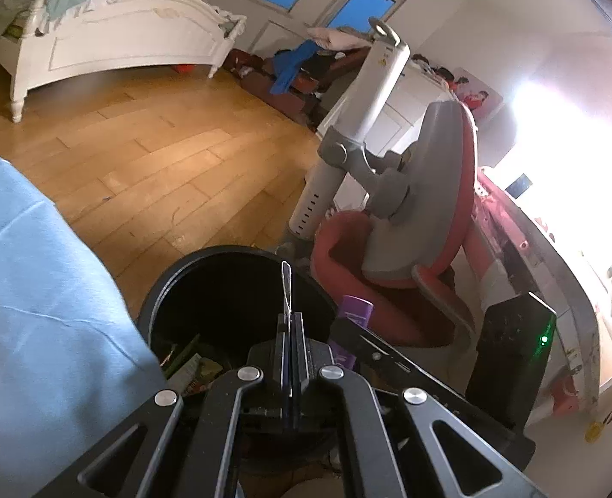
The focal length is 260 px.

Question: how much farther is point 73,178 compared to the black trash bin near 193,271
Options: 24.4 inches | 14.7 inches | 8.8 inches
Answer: 14.7 inches

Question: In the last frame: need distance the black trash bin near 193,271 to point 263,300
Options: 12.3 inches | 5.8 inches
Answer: 5.8 inches

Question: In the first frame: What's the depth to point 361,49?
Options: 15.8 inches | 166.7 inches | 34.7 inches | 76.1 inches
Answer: 76.1 inches

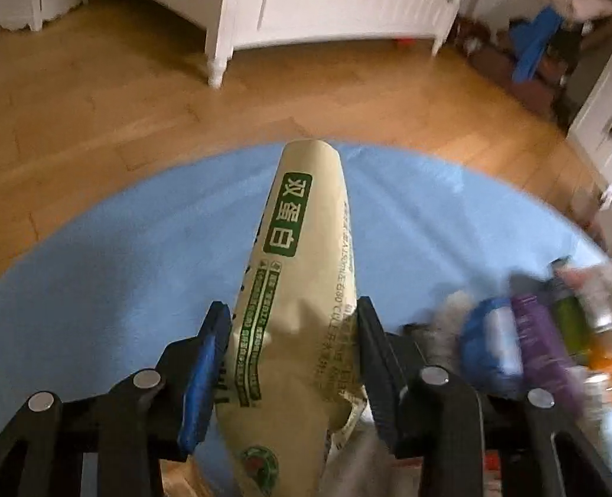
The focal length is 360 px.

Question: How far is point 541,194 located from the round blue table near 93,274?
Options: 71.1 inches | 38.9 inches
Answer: 71.1 inches

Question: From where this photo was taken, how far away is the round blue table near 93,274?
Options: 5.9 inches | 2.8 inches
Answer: 5.9 inches

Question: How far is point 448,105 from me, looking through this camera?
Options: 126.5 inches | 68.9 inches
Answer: 68.9 inches

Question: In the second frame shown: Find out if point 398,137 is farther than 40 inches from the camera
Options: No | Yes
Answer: Yes

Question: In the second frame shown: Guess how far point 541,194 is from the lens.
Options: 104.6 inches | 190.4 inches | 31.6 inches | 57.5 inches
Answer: 57.5 inches

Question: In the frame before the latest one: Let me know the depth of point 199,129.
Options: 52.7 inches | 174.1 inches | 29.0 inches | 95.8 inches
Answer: 52.7 inches

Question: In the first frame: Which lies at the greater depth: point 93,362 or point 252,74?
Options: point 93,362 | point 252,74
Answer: point 252,74

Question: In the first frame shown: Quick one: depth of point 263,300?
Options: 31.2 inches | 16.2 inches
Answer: 16.2 inches

